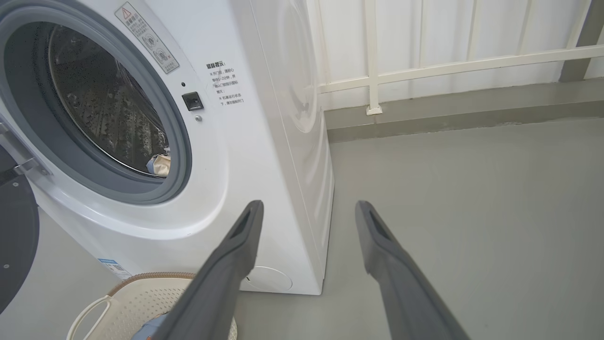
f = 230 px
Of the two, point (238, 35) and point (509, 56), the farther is point (509, 56).
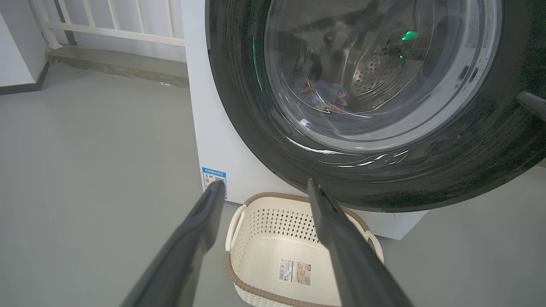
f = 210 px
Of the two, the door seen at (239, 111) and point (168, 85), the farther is point (168, 85).
